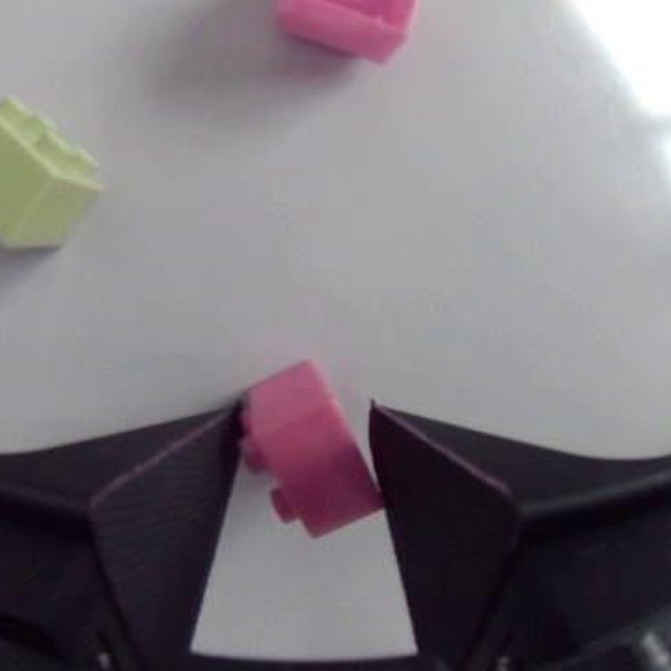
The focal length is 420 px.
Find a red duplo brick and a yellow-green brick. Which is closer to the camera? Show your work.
Red duplo brick: at (308, 450), depth: about 9.2 cm
Yellow-green brick: at (15, 172), depth: about 6.8 cm
Comparison: 6.8 < 9.2
Closer: yellow-green brick
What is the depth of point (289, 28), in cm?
9.1
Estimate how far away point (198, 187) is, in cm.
10.4
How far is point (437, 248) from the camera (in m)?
0.115
